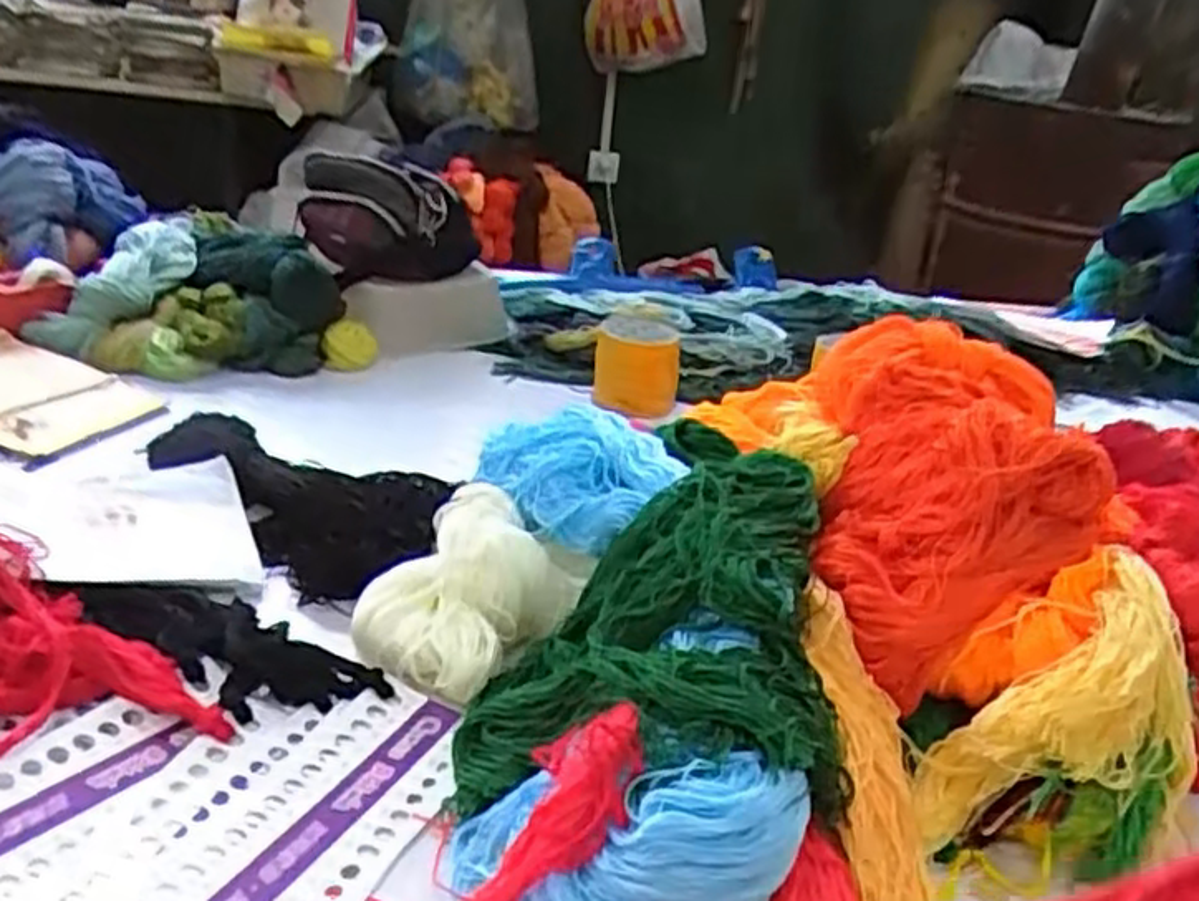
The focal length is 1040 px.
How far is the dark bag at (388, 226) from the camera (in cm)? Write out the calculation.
Opposite edges: (297, 217), (470, 218)
Actual size ≈ 18.9 cm
Size in pixels = √((470 - 297)² + (218 - 217)²) = 173 px
Distance from the camera = focal length · actual size / size in pixels = 1040 · 18.9 / 173 = 113.6 cm
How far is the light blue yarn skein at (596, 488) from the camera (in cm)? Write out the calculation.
Opposite edges: (492, 432), (604, 550)
Actual size ≈ 10.9 cm
Size in pixels = √((604 - 492)² + (550 - 432)²) = 163 px
Distance from the camera = focal length · actual size / size in pixels = 1040 · 10.9 / 163 = 69.5 cm
